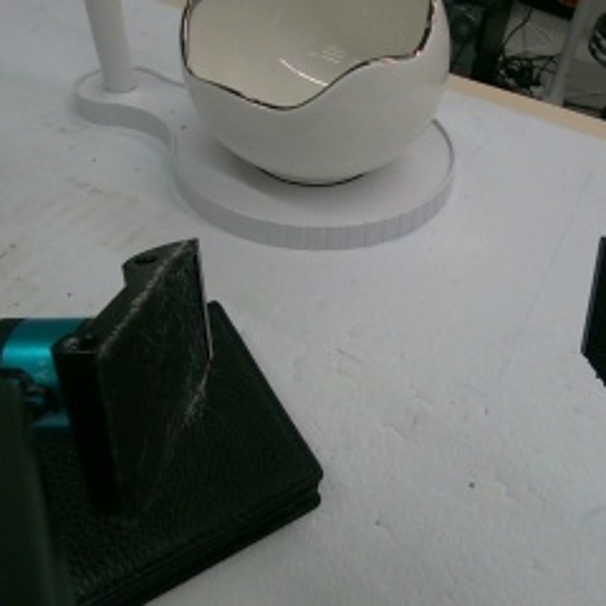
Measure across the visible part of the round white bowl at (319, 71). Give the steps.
Real span ≈ 11.8 cm
Edges: (190, 92), (440, 92)
Span in the image = 440 - 190 = 250 px
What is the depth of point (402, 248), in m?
0.285
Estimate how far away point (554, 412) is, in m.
0.221
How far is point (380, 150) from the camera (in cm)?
26.4
